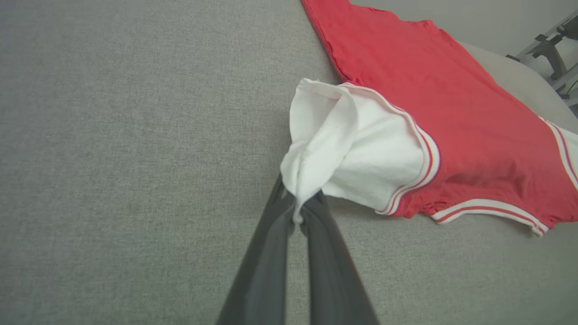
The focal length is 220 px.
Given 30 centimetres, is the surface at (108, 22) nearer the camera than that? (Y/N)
Y

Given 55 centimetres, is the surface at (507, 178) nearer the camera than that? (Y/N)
Y

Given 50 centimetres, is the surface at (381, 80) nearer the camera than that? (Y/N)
Y

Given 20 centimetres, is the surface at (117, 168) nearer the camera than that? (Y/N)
Y

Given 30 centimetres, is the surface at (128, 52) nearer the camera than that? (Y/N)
Y

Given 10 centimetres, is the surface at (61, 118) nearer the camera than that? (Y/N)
N

